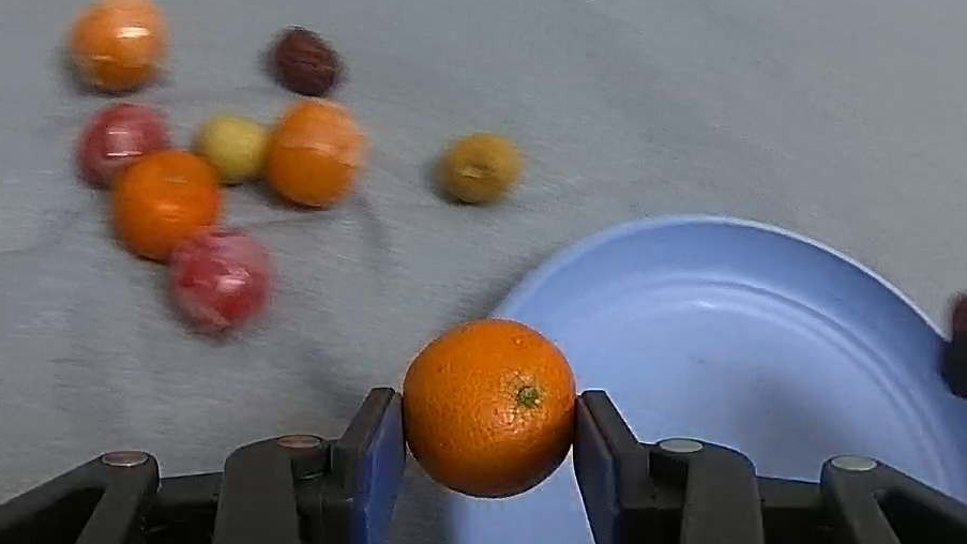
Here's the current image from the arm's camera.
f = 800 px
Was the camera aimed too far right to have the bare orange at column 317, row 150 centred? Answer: yes
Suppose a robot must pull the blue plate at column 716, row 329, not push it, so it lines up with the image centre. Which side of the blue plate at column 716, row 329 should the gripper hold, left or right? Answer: left
